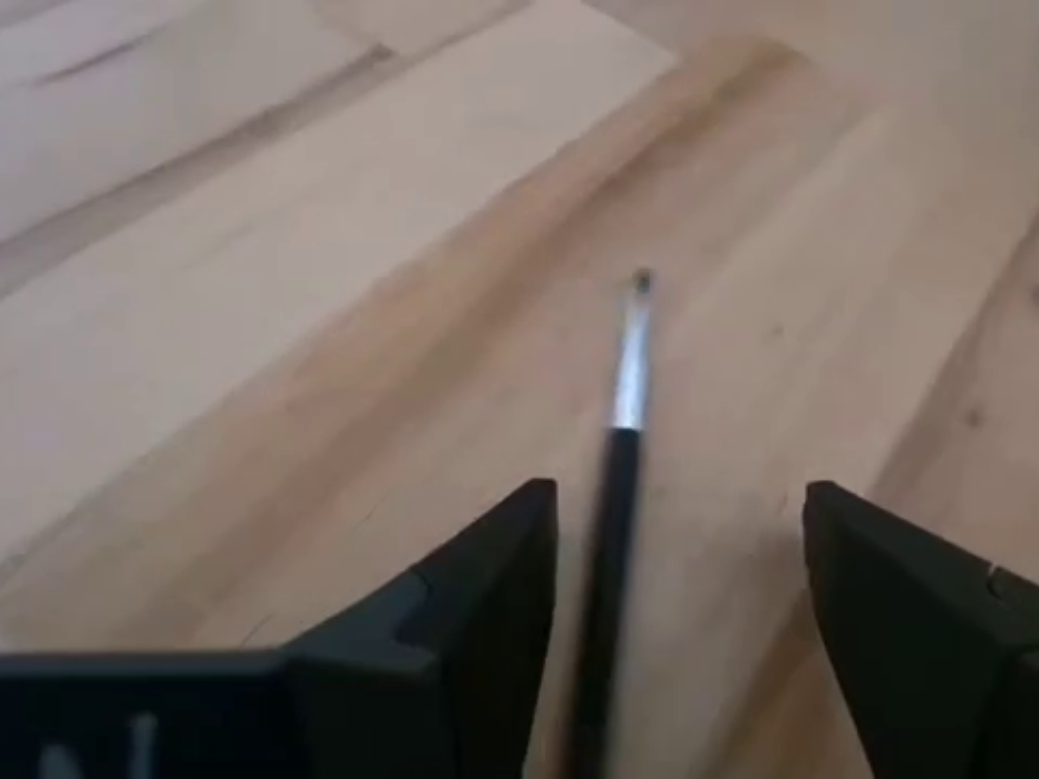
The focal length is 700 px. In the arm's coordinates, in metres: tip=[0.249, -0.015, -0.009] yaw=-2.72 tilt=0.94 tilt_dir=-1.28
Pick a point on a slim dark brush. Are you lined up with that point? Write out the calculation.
Slim dark brush: at (620, 436)
Spot straight below the gripper: (675, 534)
Offset right in the picture: about -0.009 m
Offset up in the picture: about 0.017 m
Picture right, in the arm's axes = (cos(yaw), sin(yaw)) = (cos(-2.72), sin(-2.72)) = (-0.912, -0.409)
Picture up, in the arm's axes = (-sin(yaw), cos(yaw)) = (0.409, -0.912)
Move = offset right * picture right + offset up * picture up = -0.009 * (-0.912, -0.409) + 0.017 * (0.409, -0.912) = (0.015, -0.012) m
Goal = tip + move = (0.249, -0.015) + (0.015, -0.012) = (0.264, -0.027) m
Length of the move = sqrt(0.015^2 + (-0.012)^2) = 0.019 m
Lined up (within 0.02 m)? 0.019 < 0.02, so yes
